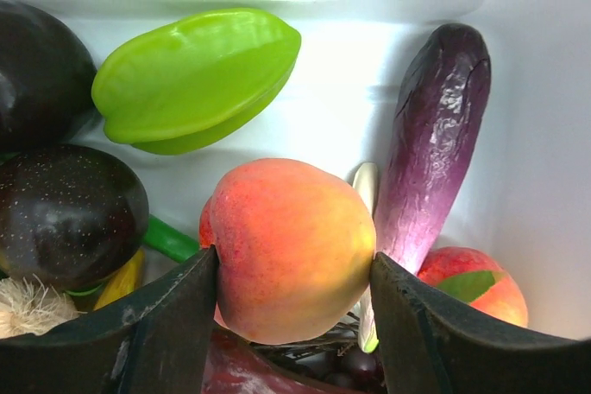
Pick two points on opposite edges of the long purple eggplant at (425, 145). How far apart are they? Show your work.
Actual size ≈ 4.0 cm
Edges: (392, 136), (470, 158)
Apparent size = sqrt((470 - 392)^2 + (158 - 136)^2) = 81 px
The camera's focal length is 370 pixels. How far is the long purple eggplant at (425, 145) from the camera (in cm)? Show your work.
Depth = focal length * actual size / apparent size = 370 * 4.0 / 81 = 18.3 cm
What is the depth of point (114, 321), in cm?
7.8
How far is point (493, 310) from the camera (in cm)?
17.7
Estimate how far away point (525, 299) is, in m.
0.205
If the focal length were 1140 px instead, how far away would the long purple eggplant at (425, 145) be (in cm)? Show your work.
Depth = focal length * actual size / apparent size = 1140 * 4.0 / 81 = 56.3 cm
